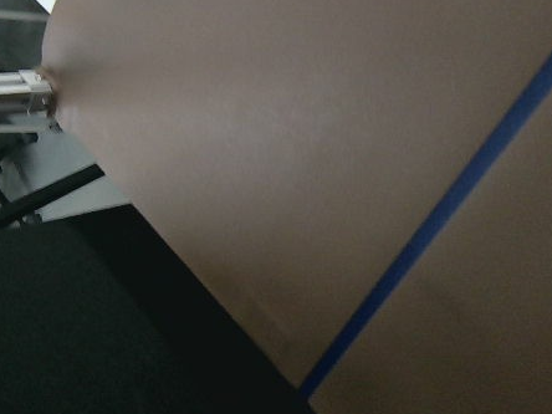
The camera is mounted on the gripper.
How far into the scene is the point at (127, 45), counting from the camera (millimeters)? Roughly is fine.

446 mm

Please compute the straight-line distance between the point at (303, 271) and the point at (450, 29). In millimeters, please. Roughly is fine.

161 mm

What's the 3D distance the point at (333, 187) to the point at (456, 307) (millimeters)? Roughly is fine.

91 mm

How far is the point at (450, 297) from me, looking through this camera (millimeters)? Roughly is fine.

302 mm

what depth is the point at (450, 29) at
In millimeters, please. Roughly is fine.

282 mm

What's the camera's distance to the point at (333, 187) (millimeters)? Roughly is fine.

336 mm

